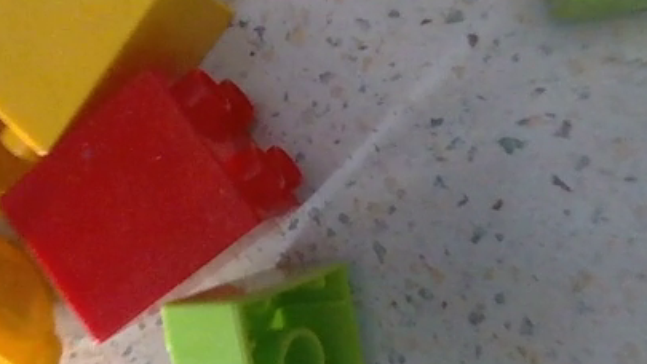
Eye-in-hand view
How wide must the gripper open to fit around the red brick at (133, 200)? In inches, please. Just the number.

1.2

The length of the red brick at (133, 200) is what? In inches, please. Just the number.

1.9

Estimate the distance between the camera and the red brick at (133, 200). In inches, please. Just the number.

4.1

